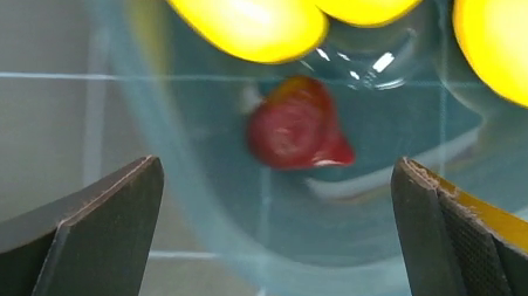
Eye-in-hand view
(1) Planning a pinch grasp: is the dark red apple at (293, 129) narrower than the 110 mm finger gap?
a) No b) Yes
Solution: b) Yes
